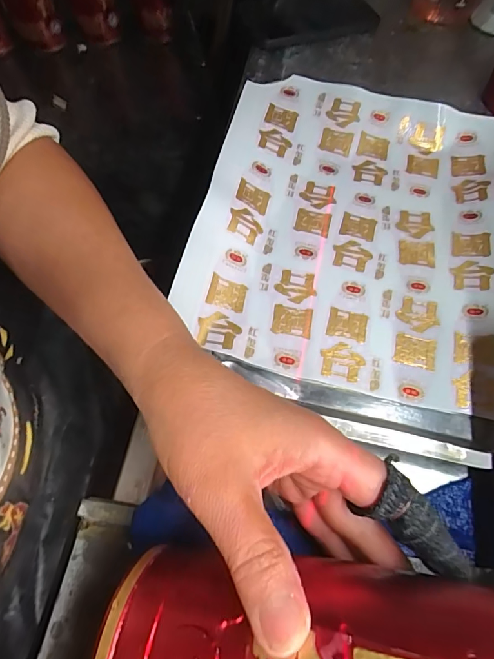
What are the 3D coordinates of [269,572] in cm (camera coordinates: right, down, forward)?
(0.8, 8.4, 14.7)

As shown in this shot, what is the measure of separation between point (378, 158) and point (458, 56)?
207 millimetres

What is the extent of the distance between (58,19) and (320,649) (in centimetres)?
102.2

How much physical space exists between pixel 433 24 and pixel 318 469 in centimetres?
61.5

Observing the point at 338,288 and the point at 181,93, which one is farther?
the point at 181,93

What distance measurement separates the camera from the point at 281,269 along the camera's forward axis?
346mm

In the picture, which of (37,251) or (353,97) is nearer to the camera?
(37,251)

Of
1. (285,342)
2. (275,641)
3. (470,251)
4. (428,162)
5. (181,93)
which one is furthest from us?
(181,93)

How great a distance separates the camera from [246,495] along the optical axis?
0.162 metres

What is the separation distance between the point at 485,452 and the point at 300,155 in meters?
0.300

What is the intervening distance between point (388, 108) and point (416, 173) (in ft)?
0.252

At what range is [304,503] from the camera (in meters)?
0.206

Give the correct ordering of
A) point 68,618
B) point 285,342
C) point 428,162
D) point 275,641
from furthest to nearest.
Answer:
1. point 428,162
2. point 285,342
3. point 68,618
4. point 275,641

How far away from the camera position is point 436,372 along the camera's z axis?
0.307 meters

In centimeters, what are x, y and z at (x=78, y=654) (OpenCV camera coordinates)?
(-8.6, 16.7, 22.7)

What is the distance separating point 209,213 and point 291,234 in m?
0.076

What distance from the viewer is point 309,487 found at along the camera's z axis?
7.52 inches

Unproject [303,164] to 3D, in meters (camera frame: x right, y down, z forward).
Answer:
(0.055, -0.159, 0.393)

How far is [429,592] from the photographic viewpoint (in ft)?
0.524

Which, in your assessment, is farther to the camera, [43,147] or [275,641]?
[43,147]

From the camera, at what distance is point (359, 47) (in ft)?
1.674

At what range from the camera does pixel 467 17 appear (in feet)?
1.673

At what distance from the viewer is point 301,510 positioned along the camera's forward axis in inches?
8.13
